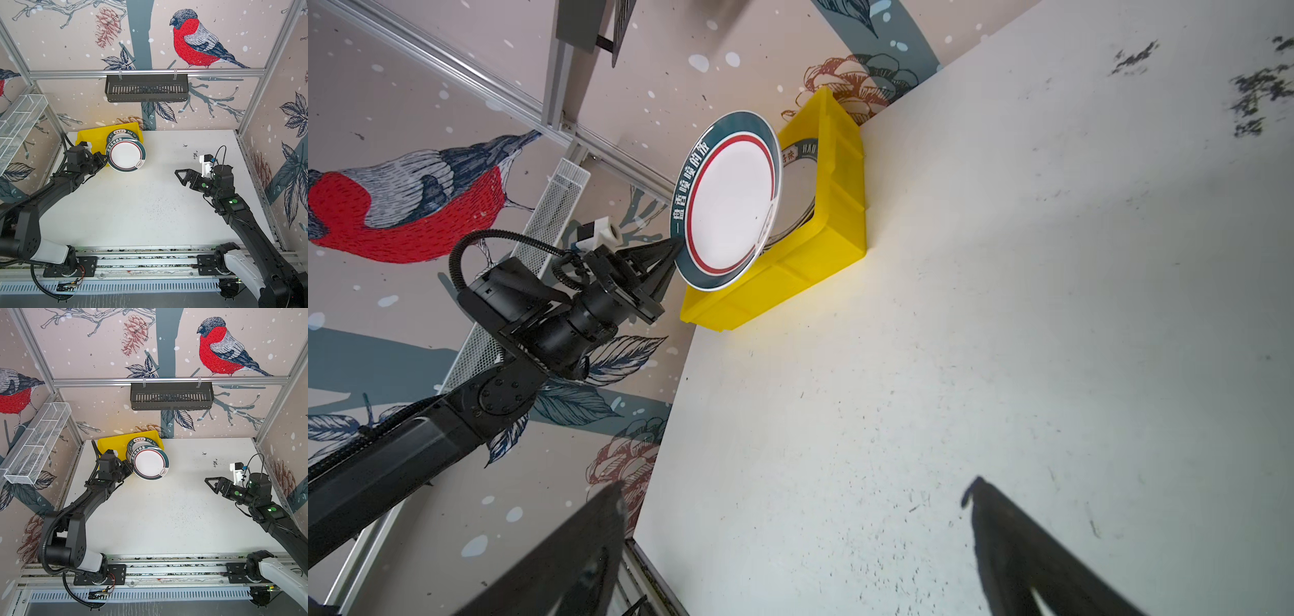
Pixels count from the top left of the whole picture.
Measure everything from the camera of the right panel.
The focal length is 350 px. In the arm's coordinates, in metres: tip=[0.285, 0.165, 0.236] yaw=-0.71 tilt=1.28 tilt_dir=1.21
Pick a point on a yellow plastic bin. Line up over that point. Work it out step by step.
Yellow plastic bin: at (835, 213)
Going straight down, the gripper lands at: (1068, 545)
Error right in the image ≈ -0.087 m
Error up in the image ≈ 0.305 m
Image right, in the arm's axes = (cos(yaw), sin(yaw)) = (cos(-0.71), sin(-0.71)) = (0.758, -0.652)
Image up, in the arm's axes = (-sin(yaw), cos(yaw)) = (0.652, 0.758)
Move = error right · image right + error up · image up = -0.087 · (0.758, -0.652) + 0.305 · (0.652, 0.758) = (0.133, 0.288) m
New position = tip + move = (0.285, 0.165) + (0.133, 0.288) = (0.418, 0.453) m
Distance to move = √(0.133² + 0.288²) = 0.317 m
Lined up before moving (within 0.02 m)? 0.317 ≥ 0.02, so no
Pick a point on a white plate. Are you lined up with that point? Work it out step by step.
White plate: at (730, 205)
Going straight down, the gripper lands at: (1068, 545)
Error right in the image ≈ -0.172 m
Error up in the image ≈ 0.321 m
Image right, in the arm's axes = (cos(yaw), sin(yaw)) = (cos(-0.71), sin(-0.71)) = (0.758, -0.652)
Image up, in the arm's axes = (-sin(yaw), cos(yaw)) = (0.652, 0.758)
Move = error right · image right + error up · image up = -0.172 · (0.758, -0.652) + 0.321 · (0.652, 0.758) = (0.079, 0.355) m
New position = tip + move = (0.285, 0.165) + (0.079, 0.355) = (0.364, 0.520) m
Distance to move = √(0.079² + 0.355²) = 0.364 m
Lined up (within 0.02 m)? 0.364 ≥ 0.02, so no
